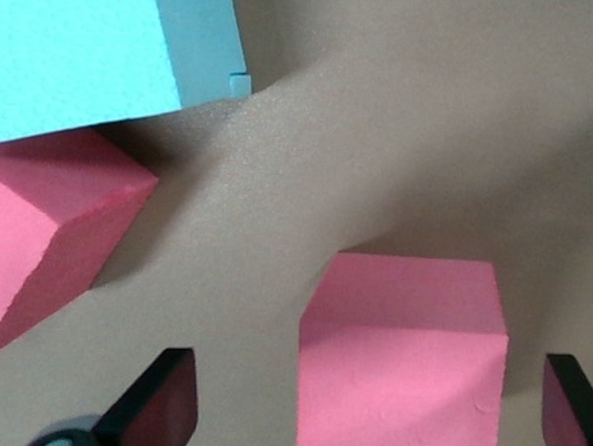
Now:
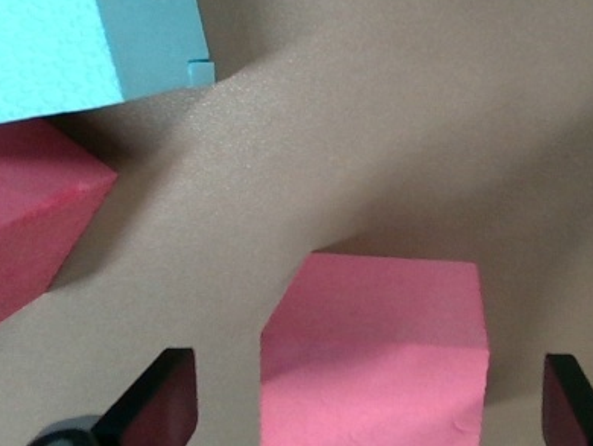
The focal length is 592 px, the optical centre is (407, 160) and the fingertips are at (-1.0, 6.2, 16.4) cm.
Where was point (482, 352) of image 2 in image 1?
[502, 337]
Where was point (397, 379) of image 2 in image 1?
[423, 363]
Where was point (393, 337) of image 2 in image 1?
[418, 326]
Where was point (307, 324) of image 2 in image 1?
[336, 318]
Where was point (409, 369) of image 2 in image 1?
[434, 354]
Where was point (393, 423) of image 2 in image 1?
[419, 405]
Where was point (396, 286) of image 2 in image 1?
[418, 283]
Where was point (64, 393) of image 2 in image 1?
[102, 386]
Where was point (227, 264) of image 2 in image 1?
[259, 263]
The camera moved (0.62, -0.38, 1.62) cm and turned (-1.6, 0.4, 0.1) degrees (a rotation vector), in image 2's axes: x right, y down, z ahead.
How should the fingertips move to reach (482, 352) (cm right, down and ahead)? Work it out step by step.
Same point in image 1: (502, 337)
Lens distortion: small
Without the rotation = (502, 337) rotated by (1.6, -0.4, -0.1) degrees = (497, 319)
Disparity in y = 319 - 352 = -33 px
Pixels from centre = 319 - 160 = 159 px
Depth = (focal length × move down - pixels from centre × move ahead) / disparity = (592 × (-0.38) - 159 × 1.62) / (-33) = (-224.96 - 257.58) / (-33) = -482.54 / (-33) = 14.6 cm
Right of the camera = (x - centre x) × depth / focal length = (482 - 407) × 14.6 / 592 = 1.8 cm
Down from the camera = (y - centre y) × depth / focal length = (352 - 160) × 14.6 / 592 = 4.7 cm
Offset = (right, down, depth) - fingertips = (1.8, 4.7, 14.6) - (-1.0, 6.2, 16.4) = (2.8, -1.5, -1.8) cm
Between the fingers? maybe
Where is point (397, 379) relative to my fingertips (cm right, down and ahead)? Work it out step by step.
Same point in image 1: (423, 363)
Lens distortion: small
Without the rotation = (423, 363) rotated by (1.6, -0.4, -0.1) degrees = (419, 345)
Disparity in y = 345 - 379 = -34 px
Pixels from centre = 345 - 160 = 185 px
Depth = (focal length × move down - pixels from centre × move ahead) / disparity = (592 × (-0.38) - 185 × 1.62) / (-34) = (-224.96 - 299.7) / (-34) = -524.66 / (-34) = 15.4 cm
Right of the camera = (x - centre x) × depth / focal length = (397 - 407) × 15.4 / 592 = -0.3 cm
Down from the camera = (y - centre y) × depth / focal length = (379 - 160) × 15.4 / 592 = 5.7 cm
Offset = (right, down, depth) - fingertips = (-0.3, 5.7, 15.4) - (-1.0, 6.2, 16.4) = (0.7, -0.5, -1.0) cm
Between the fingers? yes
